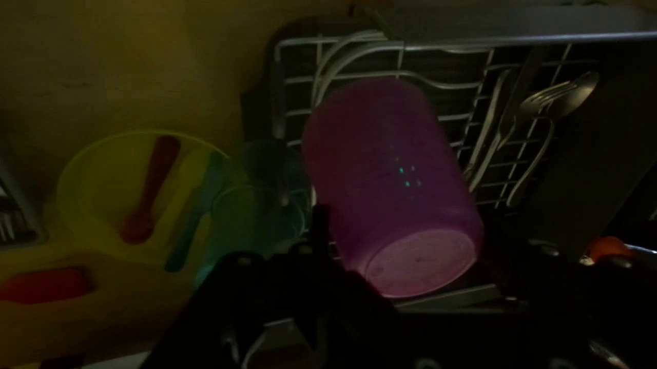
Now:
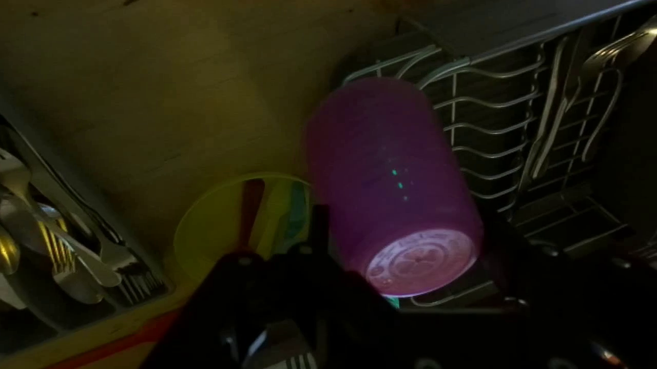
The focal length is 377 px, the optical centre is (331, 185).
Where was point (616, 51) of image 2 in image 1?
[552, 98]
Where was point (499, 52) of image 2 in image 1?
[435, 46]
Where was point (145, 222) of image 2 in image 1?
[29, 154]
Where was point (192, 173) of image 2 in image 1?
[98, 111]
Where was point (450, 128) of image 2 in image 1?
hidden
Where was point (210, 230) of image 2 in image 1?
[107, 183]
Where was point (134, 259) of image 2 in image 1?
[3, 192]
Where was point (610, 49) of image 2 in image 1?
[546, 94]
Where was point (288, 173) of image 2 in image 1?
[209, 141]
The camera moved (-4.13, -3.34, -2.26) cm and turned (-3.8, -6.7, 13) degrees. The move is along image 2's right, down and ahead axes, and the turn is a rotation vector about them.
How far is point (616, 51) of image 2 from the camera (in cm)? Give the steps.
In image 1: (552, 98)
Lens distortion: small
Corrected for the turn = (552, 98) rotated by (3.8, 6.7, -13) degrees = (590, 5)
Parallax in y = 5 - 51 = -46 px
Pixels from centre = 5 - 185 = -180 px
Depth = (focal length * move down - pixels from centre * move ahead) / parallax = (377 * (-3.34) - (-180) * (-2.26)) / (-46) = (-1259.18 - 406.8) / (-46) = -1665.98 / (-46) = 36.2 cm
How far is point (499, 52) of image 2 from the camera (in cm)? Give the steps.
In image 1: (435, 46)
Lens distortion: small
Corrected for the turn = (435, 46) rotated by (3.8, 6.7, -13) degrees = (448, -15)
Parallax in y = -15 - 52 = -67 px
Pixels from centre = -15 - 185 = -200 px
Depth = (focal length * move down - pixels from centre * move ahead) / parallax = (377 * (-3.34) - (-200) * (-2.26)) / (-67) = (-1259.18 - 452) / (-67) = -1711.18 / (-67) = 25.5 cm
